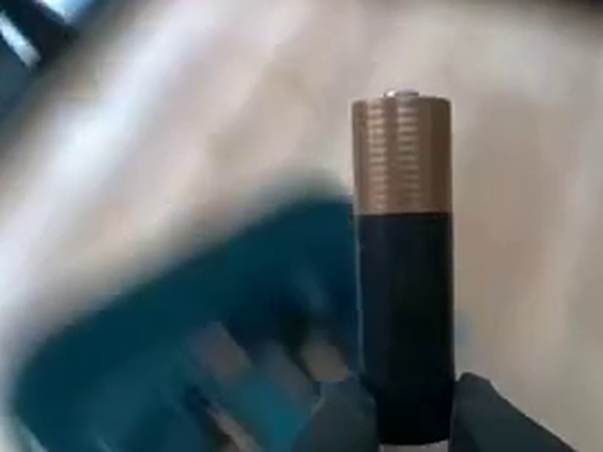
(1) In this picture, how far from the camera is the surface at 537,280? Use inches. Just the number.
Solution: 12.5
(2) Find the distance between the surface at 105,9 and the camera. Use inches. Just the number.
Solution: 18.9
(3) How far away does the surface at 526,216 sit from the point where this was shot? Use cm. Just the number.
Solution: 33.9
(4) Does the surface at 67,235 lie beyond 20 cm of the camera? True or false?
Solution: True
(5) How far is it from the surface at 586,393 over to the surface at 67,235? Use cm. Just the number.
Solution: 25.6
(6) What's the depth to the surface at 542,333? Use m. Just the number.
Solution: 0.300
